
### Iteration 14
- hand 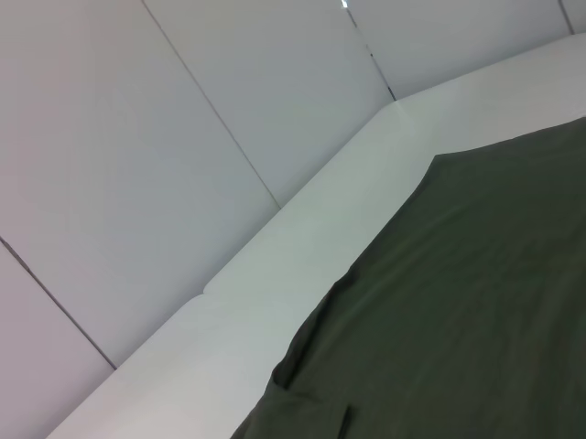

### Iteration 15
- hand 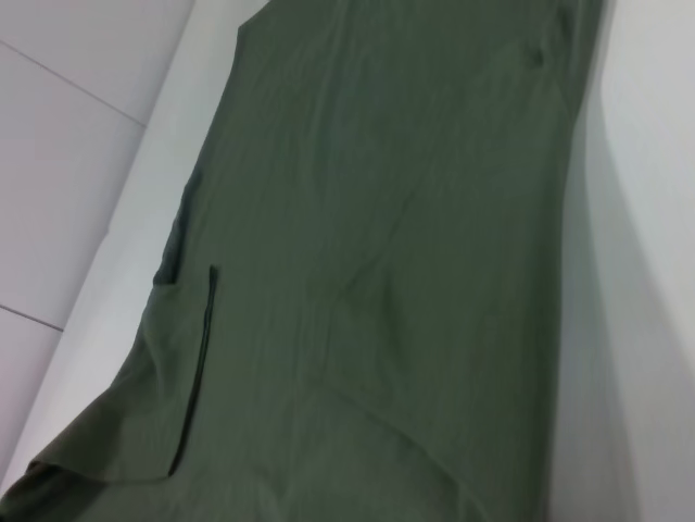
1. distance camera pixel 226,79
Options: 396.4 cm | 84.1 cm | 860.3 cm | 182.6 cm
84.1 cm
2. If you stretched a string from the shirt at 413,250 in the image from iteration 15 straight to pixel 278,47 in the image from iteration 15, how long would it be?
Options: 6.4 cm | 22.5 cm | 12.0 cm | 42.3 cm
42.3 cm
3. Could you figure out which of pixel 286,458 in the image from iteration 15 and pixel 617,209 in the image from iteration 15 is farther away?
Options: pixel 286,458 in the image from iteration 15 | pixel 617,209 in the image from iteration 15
pixel 286,458 in the image from iteration 15
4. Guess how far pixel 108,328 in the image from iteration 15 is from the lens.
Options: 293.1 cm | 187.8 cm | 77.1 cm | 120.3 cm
77.1 cm
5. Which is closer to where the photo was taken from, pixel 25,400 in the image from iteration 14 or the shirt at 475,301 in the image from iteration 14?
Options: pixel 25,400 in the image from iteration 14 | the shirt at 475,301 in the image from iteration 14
the shirt at 475,301 in the image from iteration 14
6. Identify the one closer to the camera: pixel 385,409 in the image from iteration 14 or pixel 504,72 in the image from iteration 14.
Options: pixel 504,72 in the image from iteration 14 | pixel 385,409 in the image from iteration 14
pixel 385,409 in the image from iteration 14
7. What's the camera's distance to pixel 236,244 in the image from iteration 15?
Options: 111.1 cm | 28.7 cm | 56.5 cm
56.5 cm
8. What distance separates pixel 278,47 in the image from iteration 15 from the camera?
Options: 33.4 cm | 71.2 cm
71.2 cm
